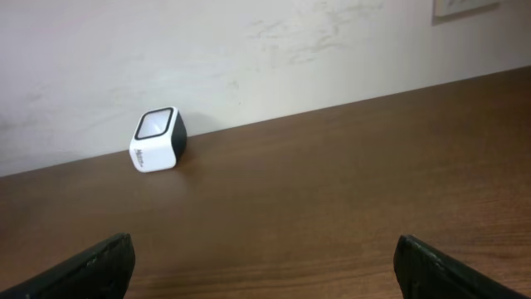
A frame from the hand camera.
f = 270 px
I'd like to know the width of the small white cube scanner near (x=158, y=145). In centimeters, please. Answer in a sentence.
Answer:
The real width of the small white cube scanner near (x=158, y=145) is roughly 11.4 centimeters.
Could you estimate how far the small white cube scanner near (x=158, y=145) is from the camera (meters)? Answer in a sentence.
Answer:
The camera sees the small white cube scanner near (x=158, y=145) at a depth of 0.511 meters.
